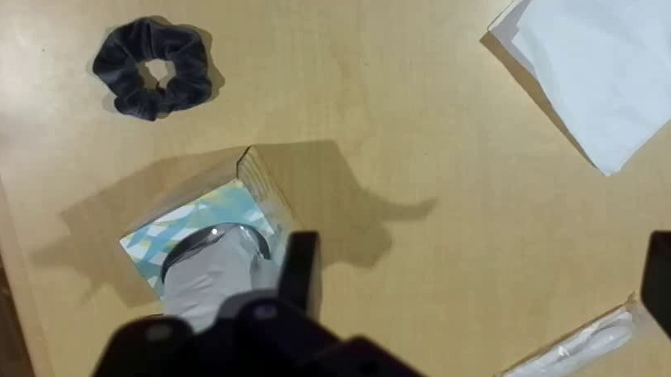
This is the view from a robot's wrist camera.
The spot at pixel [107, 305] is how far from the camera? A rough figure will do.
64cm.
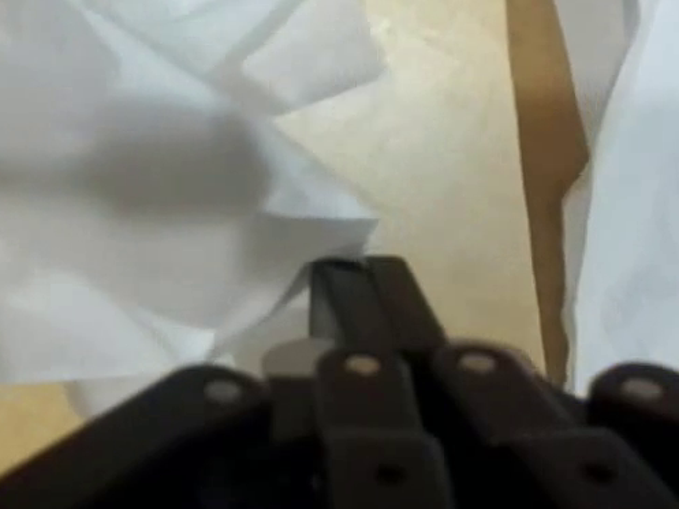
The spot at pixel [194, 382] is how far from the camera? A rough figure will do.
12cm.
